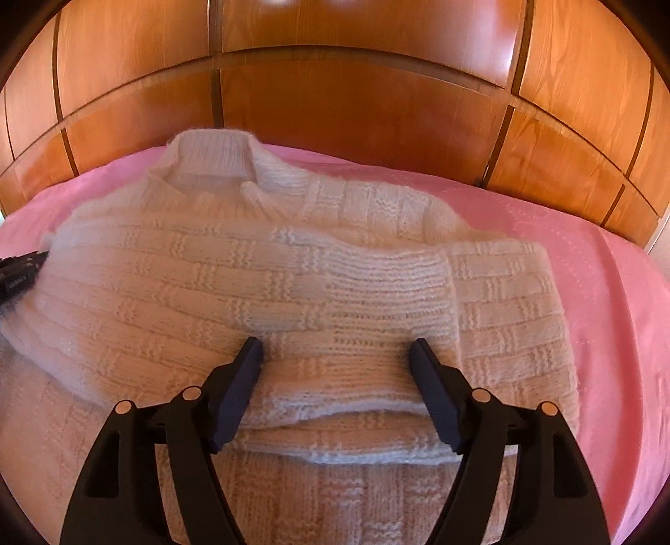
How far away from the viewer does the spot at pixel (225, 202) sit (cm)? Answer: 15.6
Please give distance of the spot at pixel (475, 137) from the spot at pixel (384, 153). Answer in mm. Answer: 133
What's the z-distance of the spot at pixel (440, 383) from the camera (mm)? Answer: 77
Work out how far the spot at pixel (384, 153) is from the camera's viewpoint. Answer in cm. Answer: 30.8
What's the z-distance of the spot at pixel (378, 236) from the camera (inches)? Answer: 5.7
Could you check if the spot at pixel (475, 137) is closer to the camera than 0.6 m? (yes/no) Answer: yes
